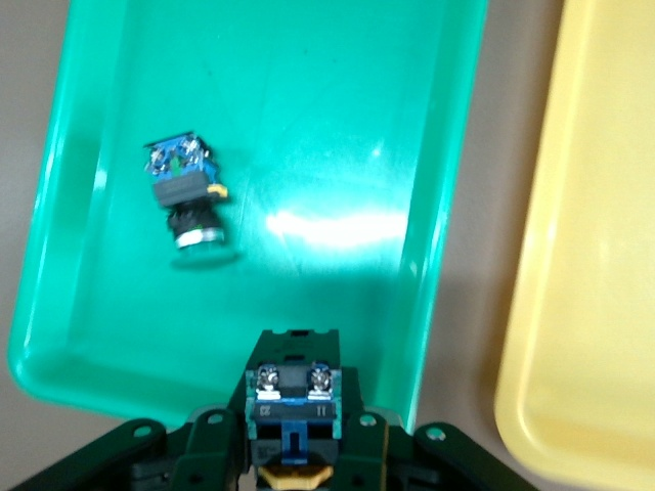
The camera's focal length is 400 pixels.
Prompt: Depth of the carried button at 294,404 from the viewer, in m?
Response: 0.121 m.

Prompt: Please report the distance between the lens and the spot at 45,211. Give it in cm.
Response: 24.5 cm.

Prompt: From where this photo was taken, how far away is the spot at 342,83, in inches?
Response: 10.0 in.

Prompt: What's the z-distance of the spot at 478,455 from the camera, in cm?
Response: 10.0 cm.

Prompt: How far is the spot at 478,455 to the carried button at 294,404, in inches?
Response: 2.1 in.

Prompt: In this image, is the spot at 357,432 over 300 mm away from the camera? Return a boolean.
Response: False

